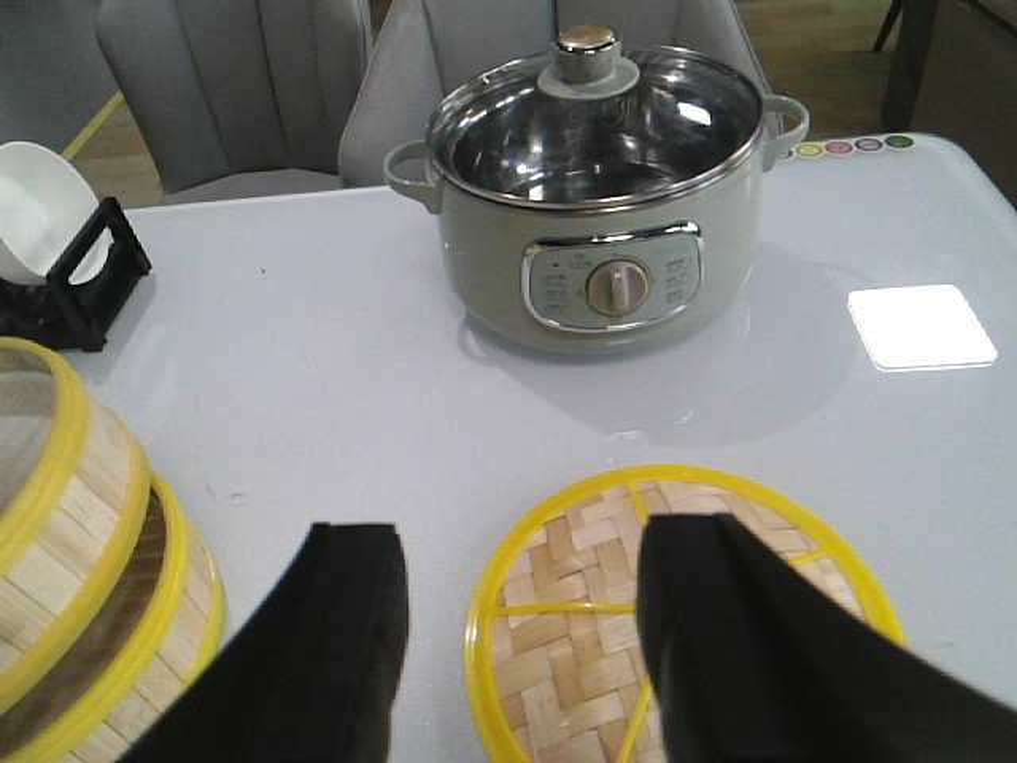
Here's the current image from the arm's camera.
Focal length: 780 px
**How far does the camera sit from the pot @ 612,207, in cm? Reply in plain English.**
Along the camera's viewing axis, the pot @ 612,207 is 48.2 cm out.

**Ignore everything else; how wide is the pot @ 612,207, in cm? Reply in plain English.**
Measured across, the pot @ 612,207 comes to 25.3 cm.

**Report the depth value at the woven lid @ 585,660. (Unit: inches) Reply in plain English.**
The camera sees the woven lid @ 585,660 at a depth of 15.2 in.

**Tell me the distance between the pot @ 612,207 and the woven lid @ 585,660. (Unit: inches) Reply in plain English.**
As the crow flies, the pot @ 612,207 to the woven lid @ 585,660 is 10.3 in.

